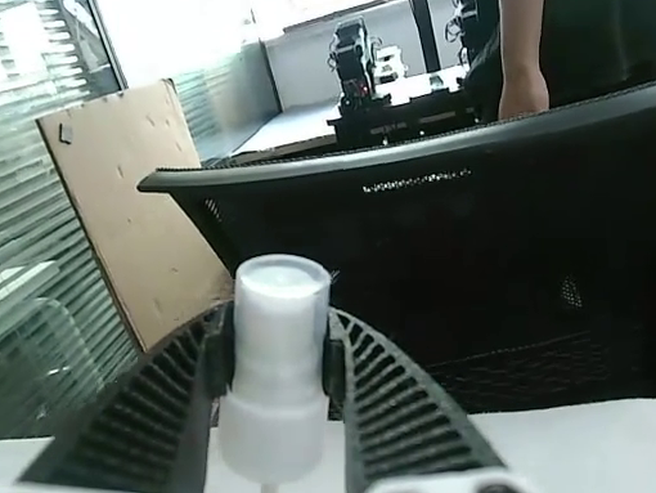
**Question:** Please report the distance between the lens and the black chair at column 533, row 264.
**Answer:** 0.53 m

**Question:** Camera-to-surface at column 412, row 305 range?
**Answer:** 0.58 m

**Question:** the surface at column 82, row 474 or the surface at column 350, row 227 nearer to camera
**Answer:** the surface at column 82, row 474

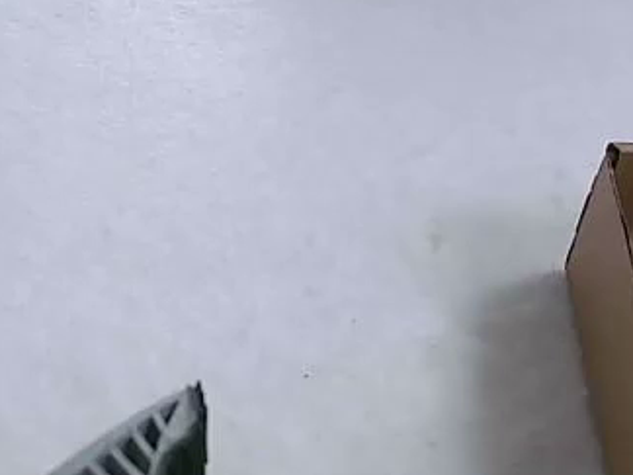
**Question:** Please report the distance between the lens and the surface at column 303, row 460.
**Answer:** 0.28 m

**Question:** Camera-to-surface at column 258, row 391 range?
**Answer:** 0.30 m

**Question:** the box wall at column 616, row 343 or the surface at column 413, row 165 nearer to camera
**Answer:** the box wall at column 616, row 343

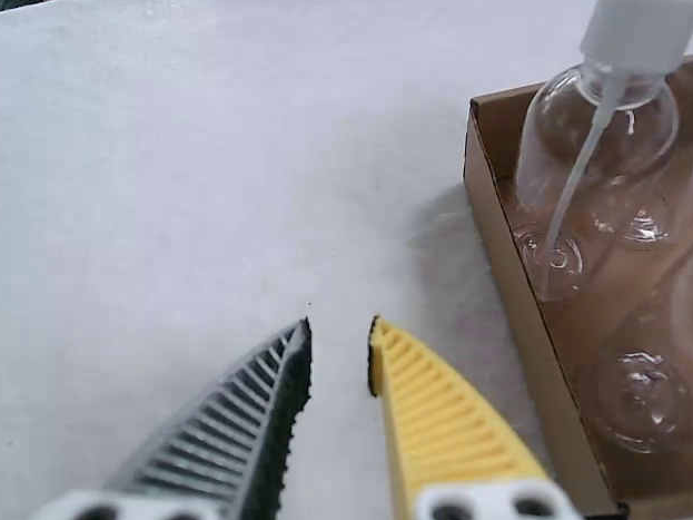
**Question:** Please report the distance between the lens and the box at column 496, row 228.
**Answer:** 0.22 m

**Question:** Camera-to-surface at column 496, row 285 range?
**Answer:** 0.25 m

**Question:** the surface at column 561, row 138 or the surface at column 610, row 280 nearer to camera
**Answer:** the surface at column 561, row 138

